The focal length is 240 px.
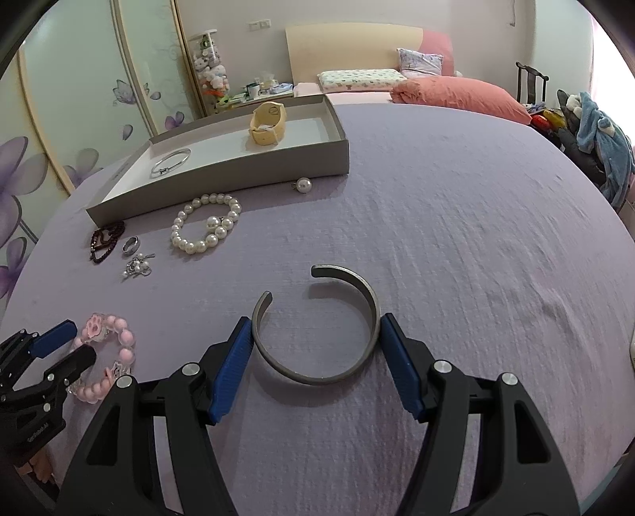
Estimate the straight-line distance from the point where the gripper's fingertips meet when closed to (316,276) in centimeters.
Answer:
3.0

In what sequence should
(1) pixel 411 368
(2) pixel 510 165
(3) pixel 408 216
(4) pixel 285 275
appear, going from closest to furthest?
(1) pixel 411 368 < (4) pixel 285 275 < (3) pixel 408 216 < (2) pixel 510 165

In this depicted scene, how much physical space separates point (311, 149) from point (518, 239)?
189mm

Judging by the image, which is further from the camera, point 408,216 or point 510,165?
point 510,165

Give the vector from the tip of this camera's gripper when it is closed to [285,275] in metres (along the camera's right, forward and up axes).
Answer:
(-0.021, 0.023, 0.025)

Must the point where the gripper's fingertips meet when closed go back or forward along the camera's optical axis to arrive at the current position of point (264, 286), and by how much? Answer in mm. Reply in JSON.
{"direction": "forward", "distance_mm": 20}

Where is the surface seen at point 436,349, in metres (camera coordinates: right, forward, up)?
(0.063, 0.111, -0.048)

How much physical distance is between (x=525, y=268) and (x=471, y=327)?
75mm

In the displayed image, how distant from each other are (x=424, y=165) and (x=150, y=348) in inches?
11.14

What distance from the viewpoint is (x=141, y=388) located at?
61 mm

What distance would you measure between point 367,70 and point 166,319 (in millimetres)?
2148

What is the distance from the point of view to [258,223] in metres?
0.19

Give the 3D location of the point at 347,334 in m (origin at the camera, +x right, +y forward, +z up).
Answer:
(0.016, 0.124, -0.040)

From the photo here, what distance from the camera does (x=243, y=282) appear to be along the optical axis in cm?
15.3

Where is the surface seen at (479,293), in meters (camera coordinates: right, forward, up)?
(0.101, 0.127, -0.023)

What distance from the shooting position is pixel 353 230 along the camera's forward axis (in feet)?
0.56

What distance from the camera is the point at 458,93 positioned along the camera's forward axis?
0.81 meters

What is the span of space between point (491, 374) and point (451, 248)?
89 millimetres

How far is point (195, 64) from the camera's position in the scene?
1.35 meters

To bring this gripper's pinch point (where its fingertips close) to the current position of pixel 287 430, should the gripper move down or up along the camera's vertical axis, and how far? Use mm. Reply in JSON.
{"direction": "down", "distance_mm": 45}

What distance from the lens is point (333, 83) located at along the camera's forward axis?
55.09 inches

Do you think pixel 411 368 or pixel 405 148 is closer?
pixel 411 368

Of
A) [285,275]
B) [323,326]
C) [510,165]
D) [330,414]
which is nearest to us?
[330,414]

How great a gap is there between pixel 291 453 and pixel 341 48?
7.501 feet

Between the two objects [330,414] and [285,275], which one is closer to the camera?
[330,414]

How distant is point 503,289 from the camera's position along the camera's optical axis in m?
0.12

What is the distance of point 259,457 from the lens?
86 millimetres
